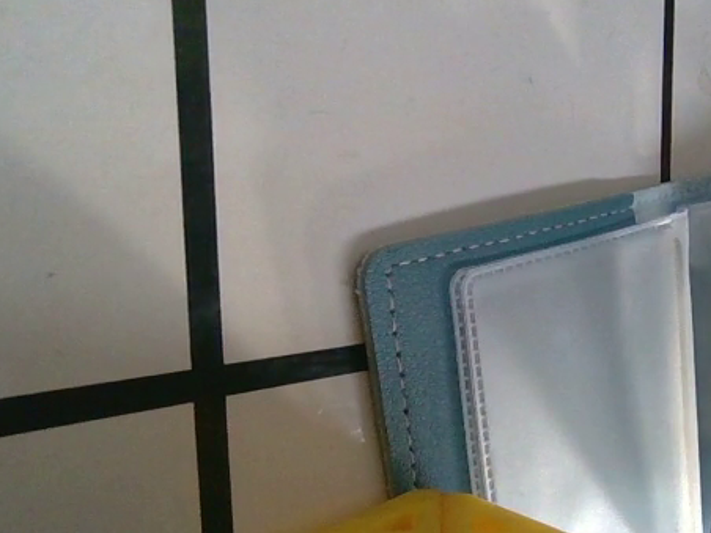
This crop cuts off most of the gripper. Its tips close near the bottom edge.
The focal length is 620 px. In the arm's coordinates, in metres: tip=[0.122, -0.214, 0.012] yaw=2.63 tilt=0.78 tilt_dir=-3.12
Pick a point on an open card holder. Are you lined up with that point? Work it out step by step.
Open card holder: pixel (554, 389)
Going straight down, the gripper lands at: (413, 513)
Gap right in the image ≈ 0.023 m
Gap up in the image ≈ 0.019 m
Image right, in the arm's axes = (cos(yaw), sin(yaw)) = (cos(2.63), sin(2.63)) = (-0.872, 0.490)
Image up, in the arm's axes = (-sin(yaw), cos(yaw)) = (-0.490, -0.872)
Move = gap right · image right + gap up · image up = 0.023 · (-0.872, 0.490) + 0.019 · (-0.490, -0.872) = (-0.029, -0.005) m
New position = tip + move = (0.122, -0.214) + (-0.029, -0.005) = (0.093, -0.219) m
Length of the move = √((-0.029)² + (-0.005)²) = 0.029 m
Lined up (within 0.02 m)? 0.029 ≥ 0.02, so no
